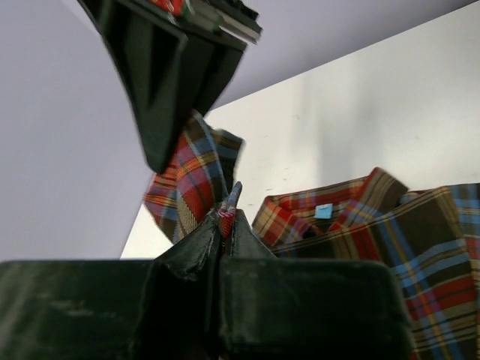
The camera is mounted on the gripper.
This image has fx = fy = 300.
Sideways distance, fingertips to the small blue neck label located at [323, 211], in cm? Maybe 11.0cm to the right.
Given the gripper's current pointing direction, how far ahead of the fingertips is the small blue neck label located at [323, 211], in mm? Around 125mm forward.
